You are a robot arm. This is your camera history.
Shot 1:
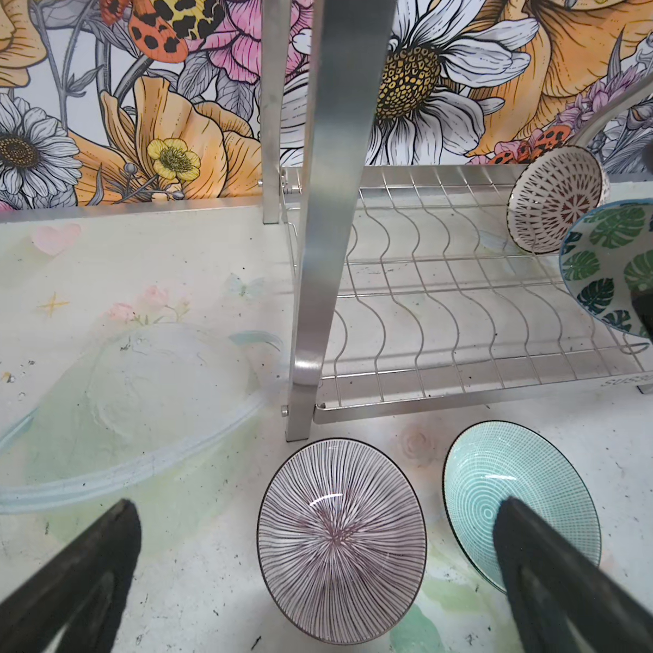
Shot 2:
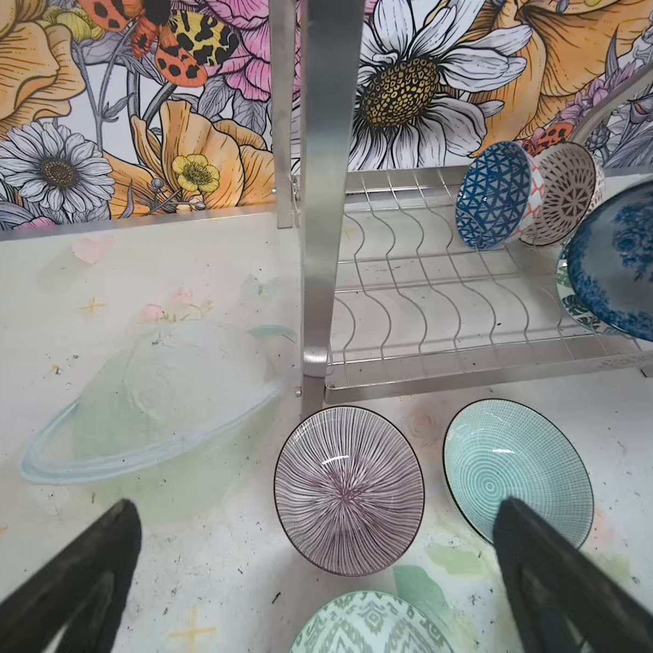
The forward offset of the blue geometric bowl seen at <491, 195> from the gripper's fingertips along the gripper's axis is 38.9 centimetres.
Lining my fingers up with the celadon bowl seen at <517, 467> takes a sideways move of 17.9 centimetres right.
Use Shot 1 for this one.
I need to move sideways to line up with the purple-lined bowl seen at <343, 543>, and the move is 2.0 centimetres right.
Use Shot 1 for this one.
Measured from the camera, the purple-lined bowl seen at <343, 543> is 28.6 centimetres away.
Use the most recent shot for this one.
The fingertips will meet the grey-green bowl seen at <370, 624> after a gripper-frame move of 3.8 centimetres right, 21.3 centimetres down and 7.9 centimetres forward.
